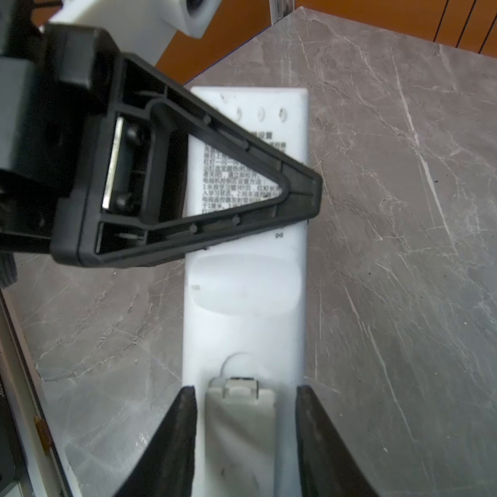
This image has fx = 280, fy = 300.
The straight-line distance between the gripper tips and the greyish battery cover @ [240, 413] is 0.004 m.
